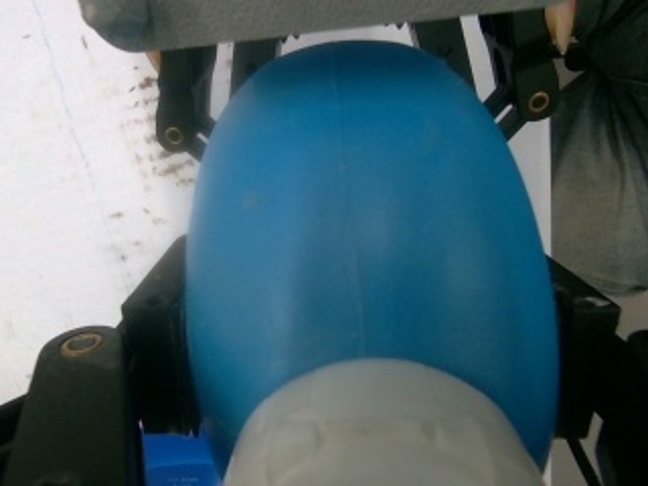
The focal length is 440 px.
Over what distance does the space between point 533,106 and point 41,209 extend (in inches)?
12.78

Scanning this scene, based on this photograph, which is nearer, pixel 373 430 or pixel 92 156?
pixel 373 430

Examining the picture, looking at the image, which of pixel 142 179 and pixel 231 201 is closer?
pixel 231 201

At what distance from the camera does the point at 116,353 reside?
0.222 feet

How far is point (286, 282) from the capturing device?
0.216 feet

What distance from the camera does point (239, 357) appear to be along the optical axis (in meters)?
0.066

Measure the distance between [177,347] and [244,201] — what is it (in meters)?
0.028

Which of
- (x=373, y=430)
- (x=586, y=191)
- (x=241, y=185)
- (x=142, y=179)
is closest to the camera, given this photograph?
(x=373, y=430)

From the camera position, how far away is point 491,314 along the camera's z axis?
67 mm

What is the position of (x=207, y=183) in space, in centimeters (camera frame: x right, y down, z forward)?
(-2.1, -1.1, 7.7)

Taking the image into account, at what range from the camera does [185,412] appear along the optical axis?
0.078m

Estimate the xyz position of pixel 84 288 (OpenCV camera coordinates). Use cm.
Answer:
(-18.1, 3.4, 32.4)

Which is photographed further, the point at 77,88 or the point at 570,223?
the point at 570,223

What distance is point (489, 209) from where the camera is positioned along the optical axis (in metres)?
0.071

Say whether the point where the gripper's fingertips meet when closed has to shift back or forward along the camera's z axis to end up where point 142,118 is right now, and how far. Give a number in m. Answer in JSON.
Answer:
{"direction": "forward", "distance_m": 0.167}

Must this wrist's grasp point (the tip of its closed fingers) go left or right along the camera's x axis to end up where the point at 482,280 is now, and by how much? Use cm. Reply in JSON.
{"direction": "right", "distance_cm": 1.9}

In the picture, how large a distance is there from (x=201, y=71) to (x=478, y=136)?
0.076 m

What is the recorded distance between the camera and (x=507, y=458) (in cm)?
5.1

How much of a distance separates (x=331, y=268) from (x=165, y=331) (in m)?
0.032

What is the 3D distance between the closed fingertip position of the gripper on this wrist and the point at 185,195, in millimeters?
210

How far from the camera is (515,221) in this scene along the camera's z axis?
0.235 ft

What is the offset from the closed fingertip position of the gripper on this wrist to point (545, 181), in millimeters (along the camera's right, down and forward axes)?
(130, -45, 158)

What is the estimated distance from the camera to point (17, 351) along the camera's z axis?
1.143ft

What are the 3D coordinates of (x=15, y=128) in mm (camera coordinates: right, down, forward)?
(-211, -78, 290)

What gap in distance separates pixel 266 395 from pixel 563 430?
0.180ft

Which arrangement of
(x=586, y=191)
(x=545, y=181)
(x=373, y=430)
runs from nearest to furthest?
(x=373, y=430)
(x=545, y=181)
(x=586, y=191)

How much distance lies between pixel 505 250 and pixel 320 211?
0.029 m
